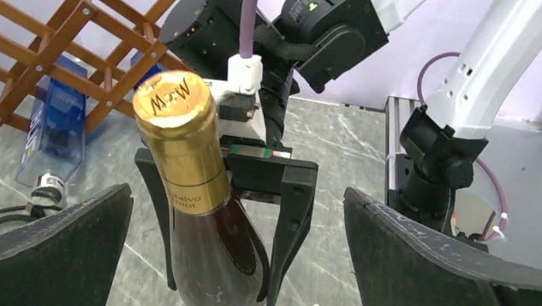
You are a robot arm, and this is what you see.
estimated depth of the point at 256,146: 248 millimeters
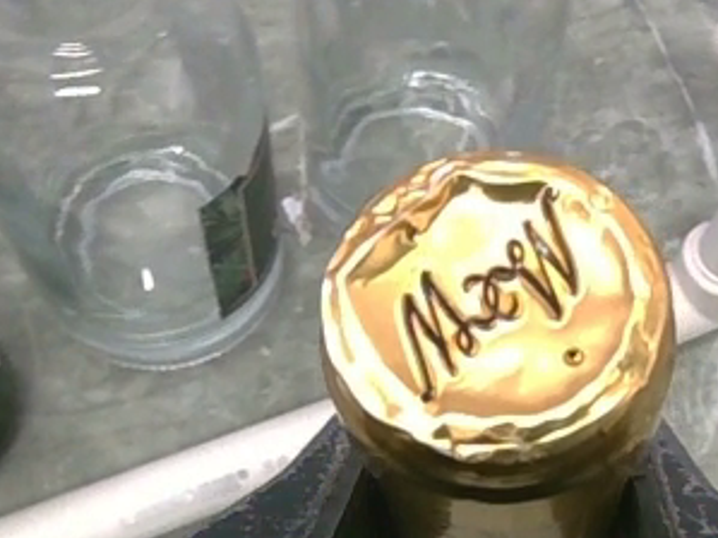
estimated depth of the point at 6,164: 309 millimeters
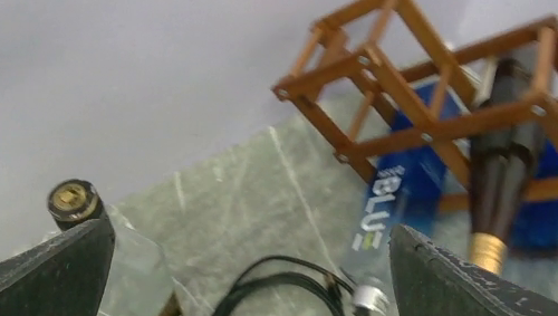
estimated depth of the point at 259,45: 590 millimeters
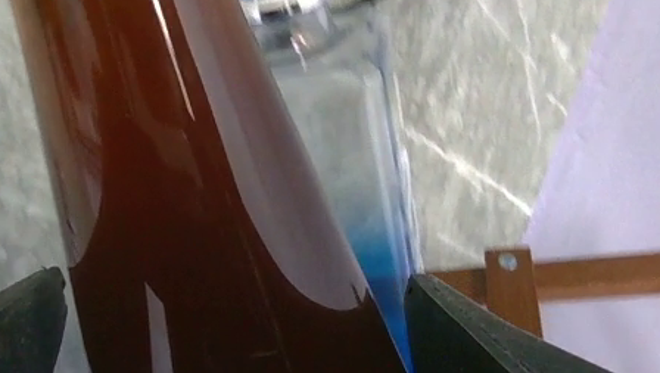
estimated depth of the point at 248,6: 176 millimeters
